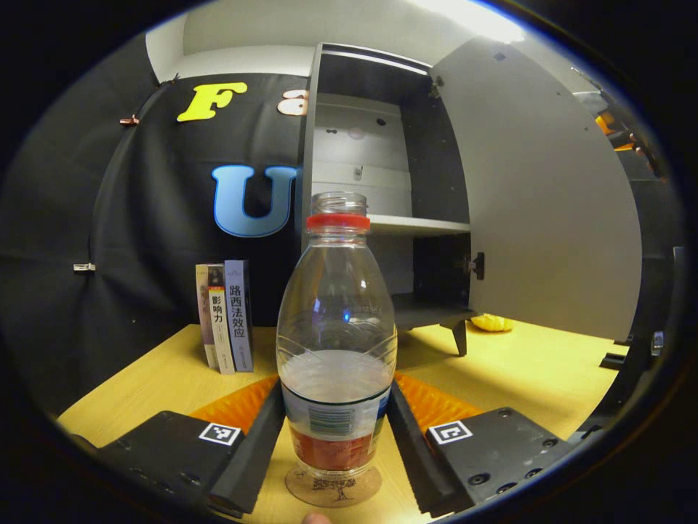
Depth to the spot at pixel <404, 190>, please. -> Approx. 714 mm
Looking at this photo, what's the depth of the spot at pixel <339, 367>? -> Approx. 92 mm
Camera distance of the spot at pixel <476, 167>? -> Approx. 412 mm
